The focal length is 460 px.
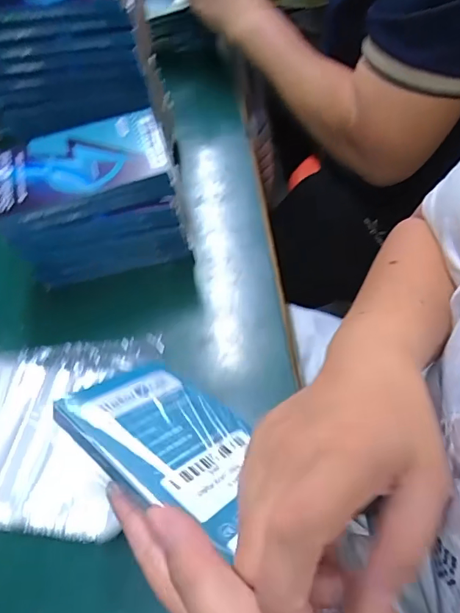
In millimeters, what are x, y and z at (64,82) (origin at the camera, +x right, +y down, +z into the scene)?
(-143, -194, 395)

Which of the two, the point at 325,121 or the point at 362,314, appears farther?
the point at 325,121

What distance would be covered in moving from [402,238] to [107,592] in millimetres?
305

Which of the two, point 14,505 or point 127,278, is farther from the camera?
point 127,278

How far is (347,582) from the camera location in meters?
0.181

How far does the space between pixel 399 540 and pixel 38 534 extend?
22.7 cm

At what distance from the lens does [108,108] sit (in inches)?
16.72

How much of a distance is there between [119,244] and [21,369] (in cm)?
12.5

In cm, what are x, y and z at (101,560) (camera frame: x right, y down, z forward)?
(-7.8, 15.4, 29.4)

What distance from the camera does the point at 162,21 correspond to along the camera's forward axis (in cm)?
58.0

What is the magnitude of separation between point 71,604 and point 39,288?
0.242 meters

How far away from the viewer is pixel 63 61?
15.04 inches

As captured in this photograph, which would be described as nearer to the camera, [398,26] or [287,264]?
[398,26]

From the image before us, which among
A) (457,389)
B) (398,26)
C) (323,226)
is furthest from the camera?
(323,226)

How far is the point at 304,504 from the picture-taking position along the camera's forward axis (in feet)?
0.506

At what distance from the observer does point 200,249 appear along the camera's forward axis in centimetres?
42.4

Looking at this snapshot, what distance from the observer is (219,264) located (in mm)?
411

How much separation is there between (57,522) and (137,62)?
0.351m

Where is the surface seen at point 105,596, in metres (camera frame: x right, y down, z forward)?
(-0.074, 0.171, 0.287)

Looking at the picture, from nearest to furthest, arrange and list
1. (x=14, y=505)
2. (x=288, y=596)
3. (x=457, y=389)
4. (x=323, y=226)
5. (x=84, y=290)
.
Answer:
(x=288, y=596), (x=457, y=389), (x=14, y=505), (x=84, y=290), (x=323, y=226)

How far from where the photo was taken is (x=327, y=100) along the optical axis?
1.513ft

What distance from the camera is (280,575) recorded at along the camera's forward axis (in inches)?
5.73

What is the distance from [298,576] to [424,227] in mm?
271
